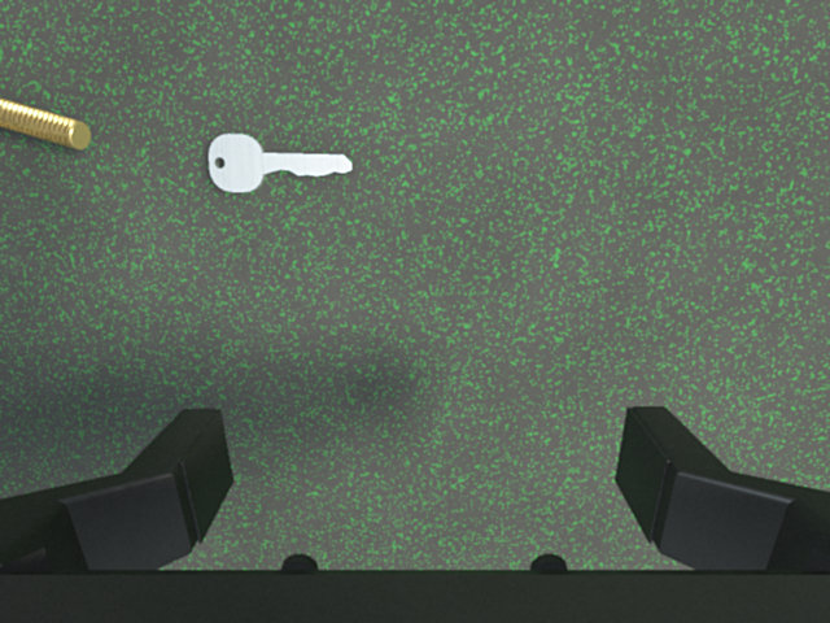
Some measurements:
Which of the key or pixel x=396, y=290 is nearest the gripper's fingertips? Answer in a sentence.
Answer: Pixel x=396, y=290, it's closer.
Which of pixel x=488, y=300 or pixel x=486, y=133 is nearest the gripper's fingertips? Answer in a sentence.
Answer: Pixel x=488, y=300, it's closer.
